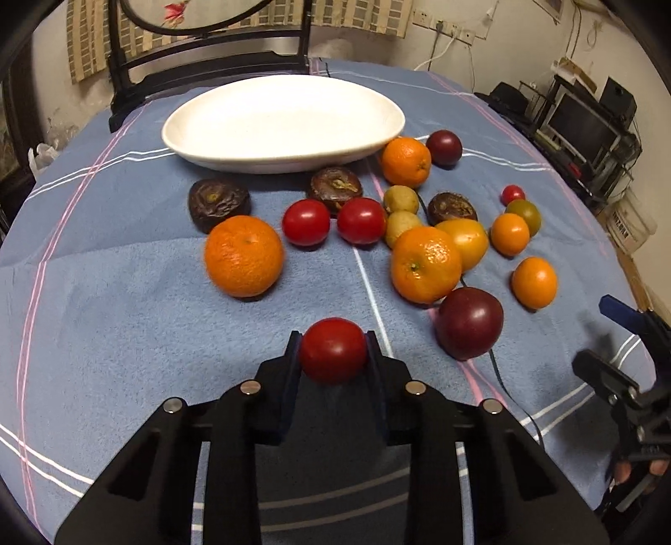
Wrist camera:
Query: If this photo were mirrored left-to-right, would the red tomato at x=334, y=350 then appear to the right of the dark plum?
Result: yes
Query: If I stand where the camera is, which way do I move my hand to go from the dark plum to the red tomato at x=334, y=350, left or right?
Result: left
